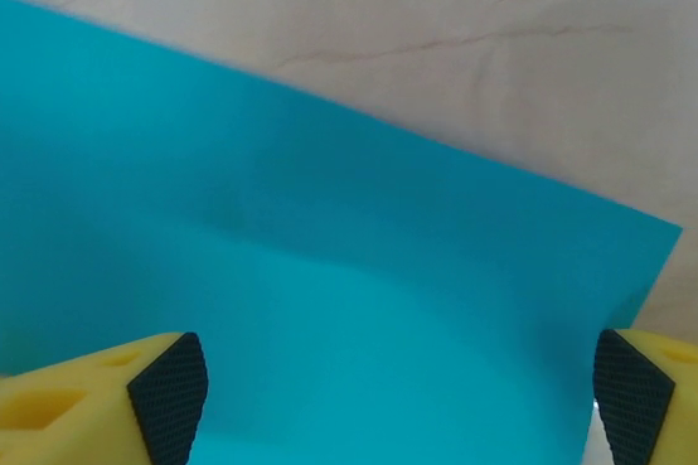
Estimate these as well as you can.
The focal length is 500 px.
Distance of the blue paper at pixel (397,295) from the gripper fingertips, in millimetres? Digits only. 15
